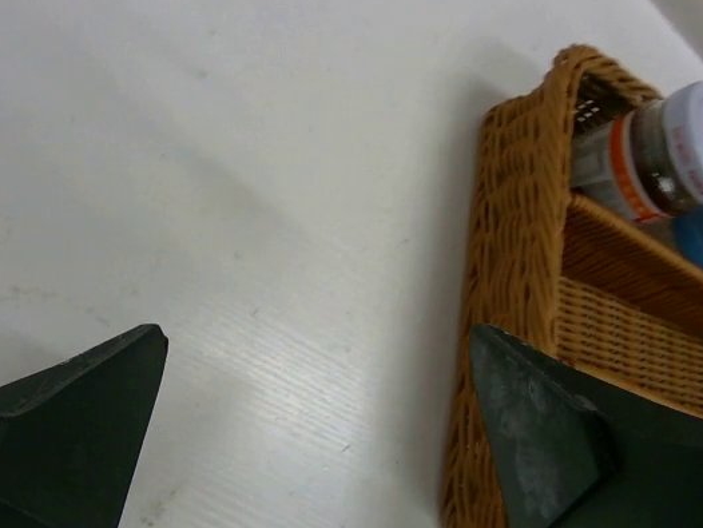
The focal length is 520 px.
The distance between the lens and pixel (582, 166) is 28.8 cm.
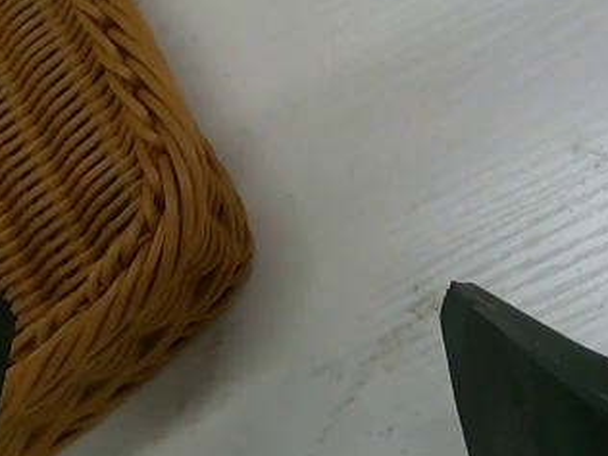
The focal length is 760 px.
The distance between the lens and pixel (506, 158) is 21.9 cm.
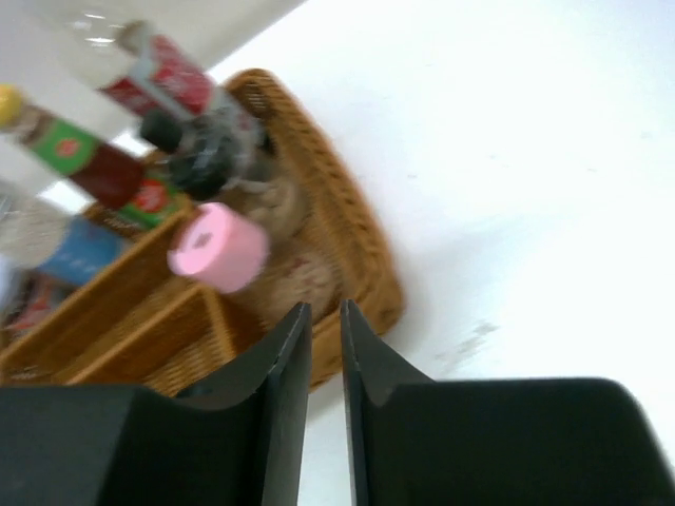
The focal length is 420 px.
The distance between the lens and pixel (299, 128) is 32.6 cm.
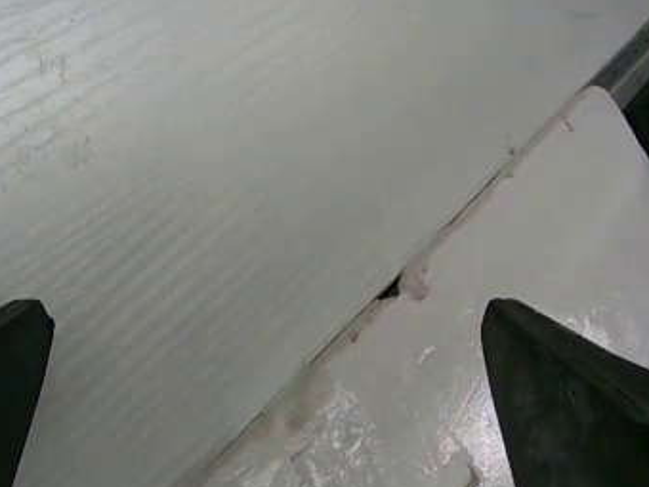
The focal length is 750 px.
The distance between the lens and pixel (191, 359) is 17.1 cm.
